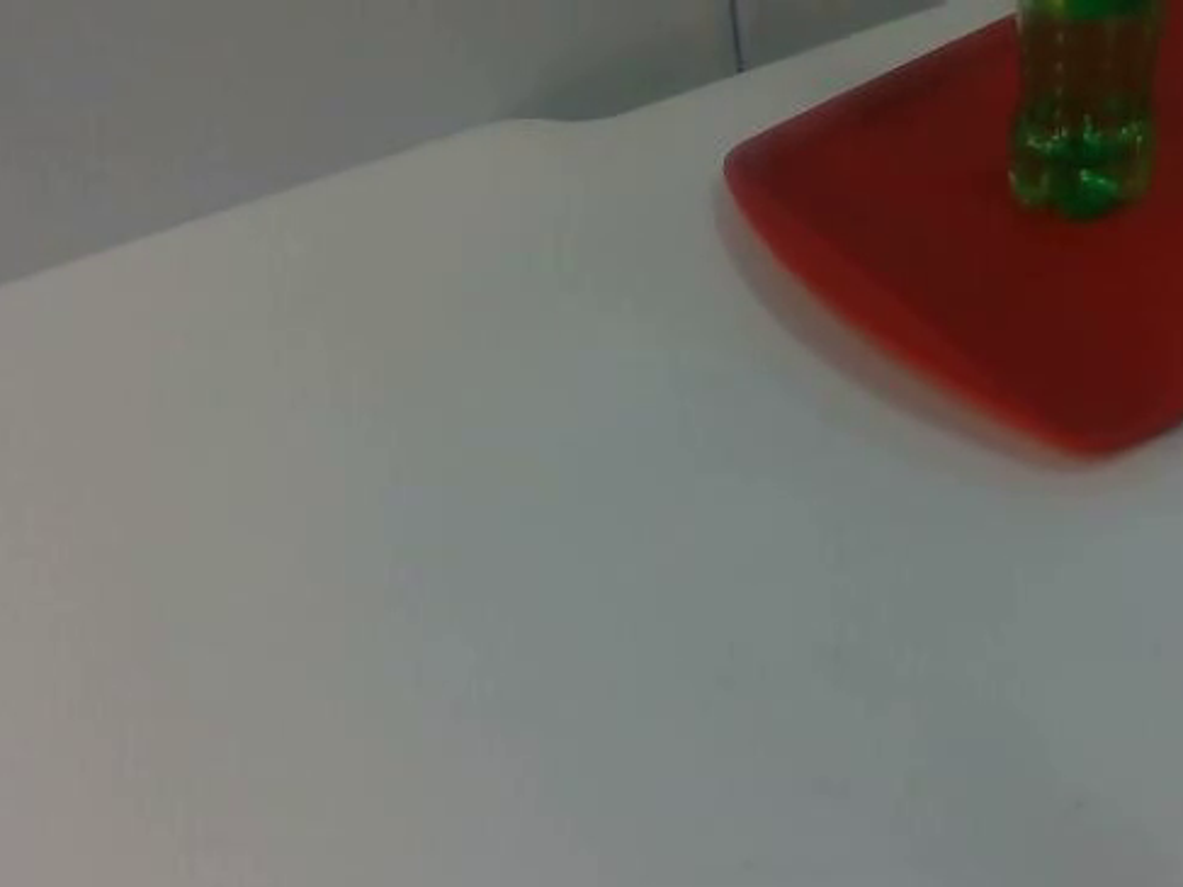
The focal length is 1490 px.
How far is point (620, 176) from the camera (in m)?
0.709
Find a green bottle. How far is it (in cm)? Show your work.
Location: (1082, 139)
Edges: (1020, 104), (1149, 111)
Apparent span = sqrt((1149 - 1020)^2 + (111 - 104)^2) = 129 px
True span: about 5.3 cm
Depth = focal length * true span / apparent span = 1490 * 5.3 / 129 = 61.2 cm
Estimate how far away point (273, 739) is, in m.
0.505
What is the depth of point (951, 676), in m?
0.498
